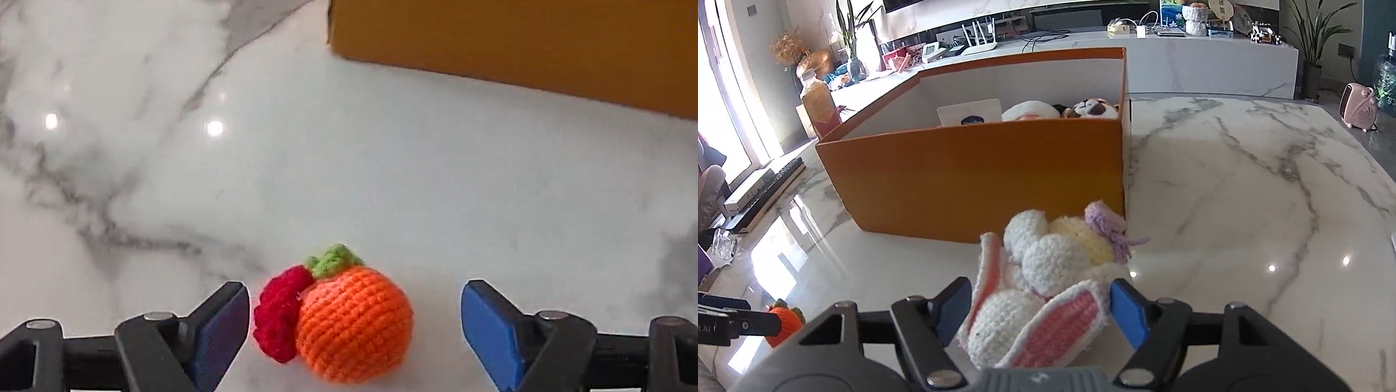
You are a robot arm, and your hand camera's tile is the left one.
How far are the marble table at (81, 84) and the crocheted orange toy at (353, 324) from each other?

~7.8 in

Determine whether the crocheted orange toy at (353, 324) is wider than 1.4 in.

Yes

